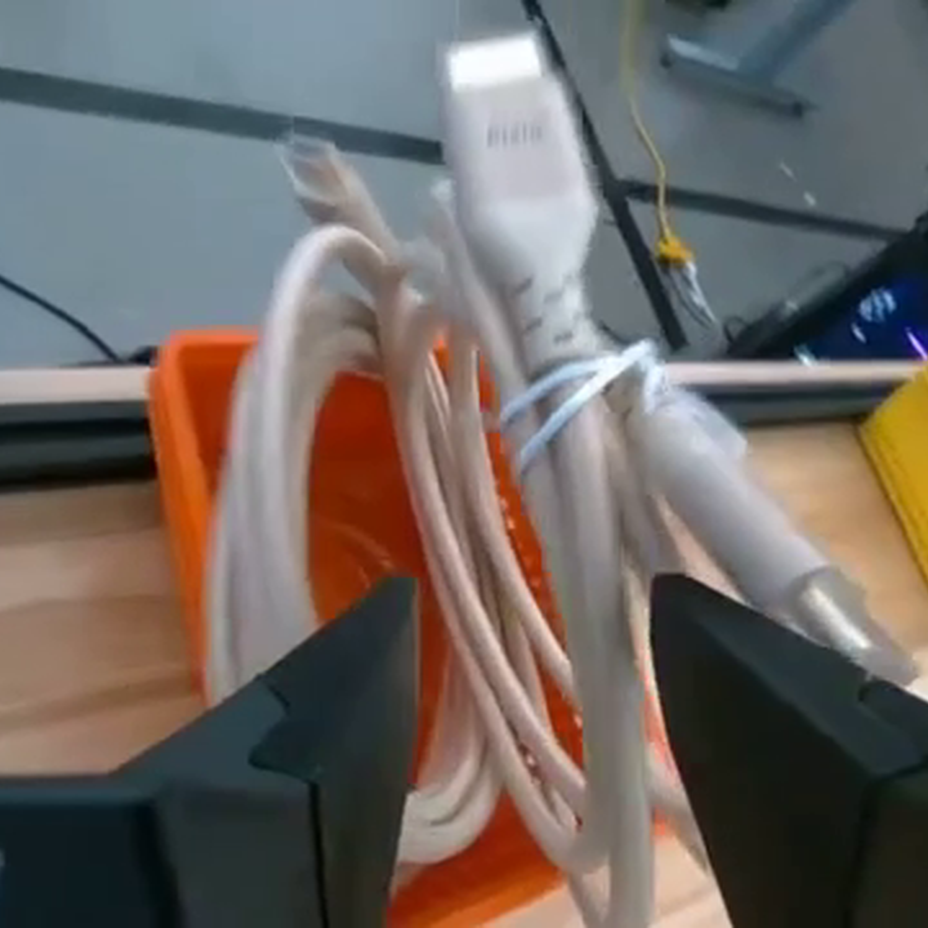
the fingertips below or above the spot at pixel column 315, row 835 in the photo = above
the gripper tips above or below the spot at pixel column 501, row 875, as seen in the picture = above
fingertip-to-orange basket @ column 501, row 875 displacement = left: 0cm, down: 11cm and forward: 6cm
